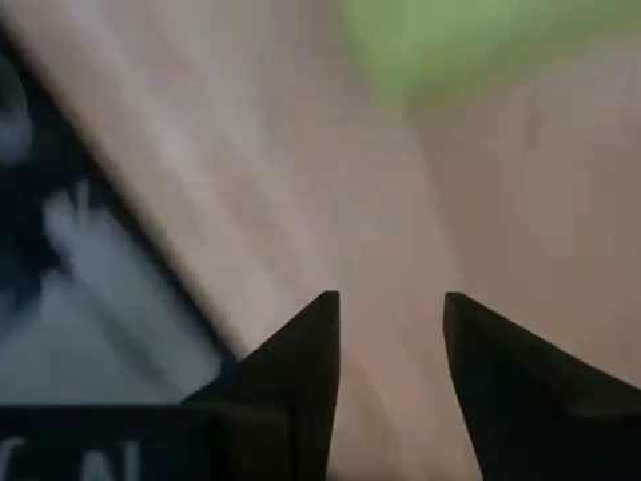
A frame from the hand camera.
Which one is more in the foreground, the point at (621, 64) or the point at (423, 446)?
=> The point at (621, 64)
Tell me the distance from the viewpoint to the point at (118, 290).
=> 13.5 inches
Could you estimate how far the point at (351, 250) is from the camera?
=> 9.8 inches
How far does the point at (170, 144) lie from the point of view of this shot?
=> 9.9 inches
